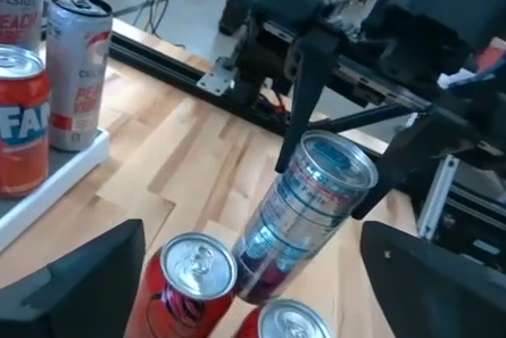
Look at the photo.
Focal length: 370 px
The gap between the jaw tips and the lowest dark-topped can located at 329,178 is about 107mm.
